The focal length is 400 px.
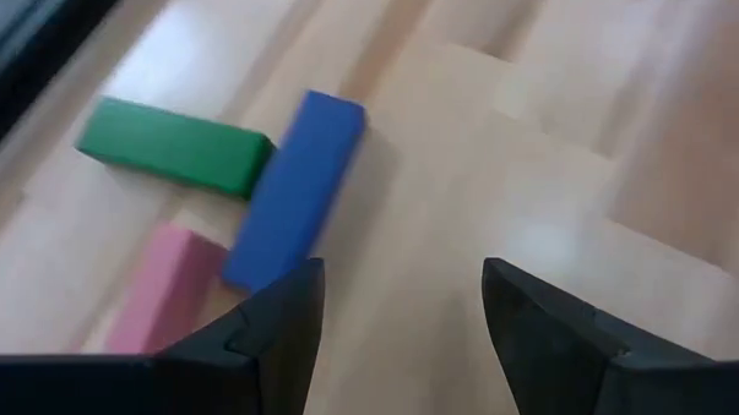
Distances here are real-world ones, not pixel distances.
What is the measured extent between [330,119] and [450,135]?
4.6 centimetres

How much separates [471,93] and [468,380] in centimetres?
10.4

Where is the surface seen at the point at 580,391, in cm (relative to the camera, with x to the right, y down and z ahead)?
(3.5, 3.1, 6.6)

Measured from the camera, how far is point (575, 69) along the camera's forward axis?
0.152 metres

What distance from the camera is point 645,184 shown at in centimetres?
13.5

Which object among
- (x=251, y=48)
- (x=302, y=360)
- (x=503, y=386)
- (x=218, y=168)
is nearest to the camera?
(x=302, y=360)

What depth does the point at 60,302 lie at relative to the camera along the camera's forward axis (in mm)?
153

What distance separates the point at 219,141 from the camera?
147 millimetres

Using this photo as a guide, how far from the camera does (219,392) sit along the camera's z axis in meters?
0.046

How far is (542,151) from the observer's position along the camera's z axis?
14.4 cm

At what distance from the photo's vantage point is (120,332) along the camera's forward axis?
12.1 cm

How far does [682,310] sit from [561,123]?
0.073m

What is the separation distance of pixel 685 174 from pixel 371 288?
115mm

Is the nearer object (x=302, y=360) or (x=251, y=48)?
(x=302, y=360)

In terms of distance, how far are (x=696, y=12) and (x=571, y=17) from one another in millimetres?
45

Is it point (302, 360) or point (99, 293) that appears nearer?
point (302, 360)

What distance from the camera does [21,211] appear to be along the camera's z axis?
16.8 cm

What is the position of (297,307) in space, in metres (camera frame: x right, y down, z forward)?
(-0.014, 0.019, 0.076)

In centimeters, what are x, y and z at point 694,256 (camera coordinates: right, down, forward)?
(10.5, 1.6, 12.6)

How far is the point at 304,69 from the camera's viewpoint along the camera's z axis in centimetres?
16.9

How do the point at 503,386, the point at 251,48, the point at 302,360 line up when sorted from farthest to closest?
1. the point at 251,48
2. the point at 503,386
3. the point at 302,360

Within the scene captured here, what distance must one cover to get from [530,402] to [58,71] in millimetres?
237

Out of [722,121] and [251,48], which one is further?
[251,48]
